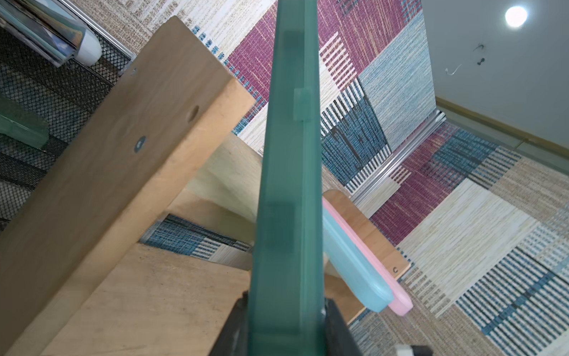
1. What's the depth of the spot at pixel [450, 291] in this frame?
Approximately 68.1 cm.
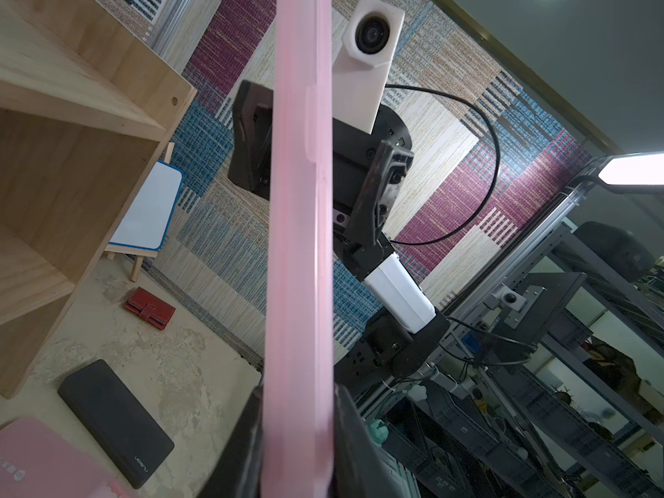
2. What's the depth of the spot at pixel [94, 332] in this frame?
Approximately 50.3 cm.
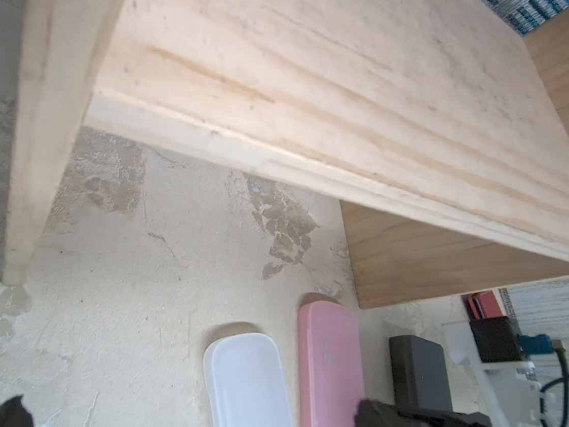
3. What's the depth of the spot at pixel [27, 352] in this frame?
Approximately 19.2 cm.
